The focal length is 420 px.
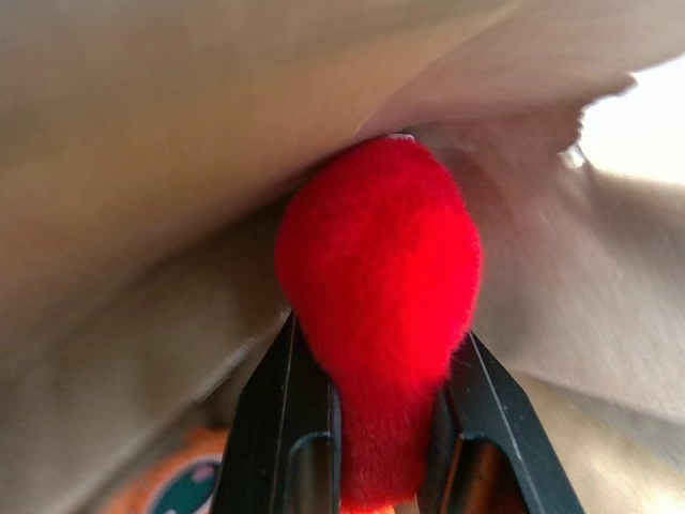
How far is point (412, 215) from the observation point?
0.064 metres

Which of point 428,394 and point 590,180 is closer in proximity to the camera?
point 428,394

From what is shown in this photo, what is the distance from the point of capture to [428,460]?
0.216 ft

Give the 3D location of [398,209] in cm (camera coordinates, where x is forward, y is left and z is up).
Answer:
(6.4, -0.9, 0.7)

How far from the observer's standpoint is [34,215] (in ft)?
0.231

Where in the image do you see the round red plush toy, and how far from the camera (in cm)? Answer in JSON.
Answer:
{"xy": [377, 258], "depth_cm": 6.2}

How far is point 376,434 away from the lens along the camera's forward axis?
6.4 cm

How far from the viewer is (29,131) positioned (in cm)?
5.7

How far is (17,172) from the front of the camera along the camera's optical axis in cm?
6.1

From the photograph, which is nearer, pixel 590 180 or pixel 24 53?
pixel 24 53

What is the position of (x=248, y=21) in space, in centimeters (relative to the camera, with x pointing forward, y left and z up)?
(5.5, 1.2, 3.1)

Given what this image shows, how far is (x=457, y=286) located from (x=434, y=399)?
0.018 m

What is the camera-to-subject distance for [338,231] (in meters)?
0.065

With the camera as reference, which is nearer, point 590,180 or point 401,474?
point 401,474

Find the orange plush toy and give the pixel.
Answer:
[177, 485]

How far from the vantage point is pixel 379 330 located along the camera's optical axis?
0.203 feet

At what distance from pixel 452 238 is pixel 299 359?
0.099ft
